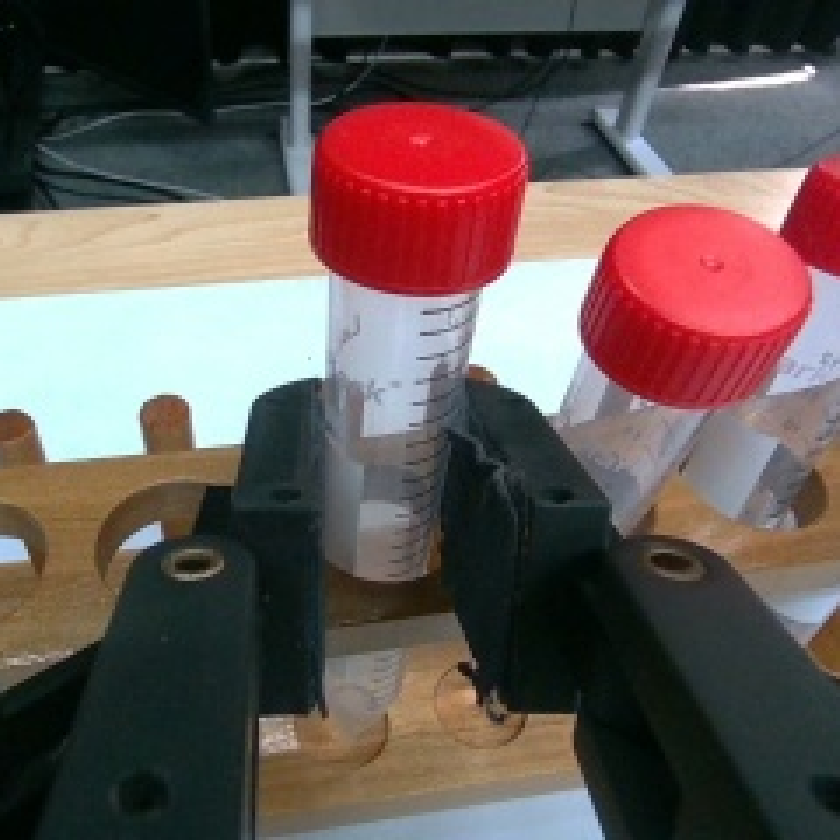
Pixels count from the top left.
Input: How far does the bright red screw cap at column 421, row 166 lie from the point of view of this shot?
Output: 0.064 metres
Input: For a two-finger grasp, how wide is the bright red screw cap at column 421, row 166?
Output: 0.018 metres
